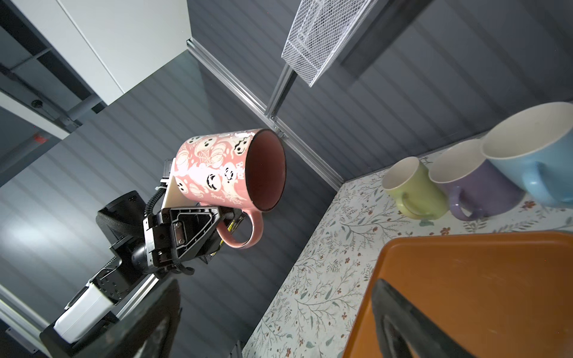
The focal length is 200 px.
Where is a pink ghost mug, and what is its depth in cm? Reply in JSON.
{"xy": [229, 167], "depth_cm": 20.8}
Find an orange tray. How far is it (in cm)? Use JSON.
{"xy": [490, 285], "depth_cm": 25.5}
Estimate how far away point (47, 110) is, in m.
2.104
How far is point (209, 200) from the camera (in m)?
0.239
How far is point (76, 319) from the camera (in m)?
0.357
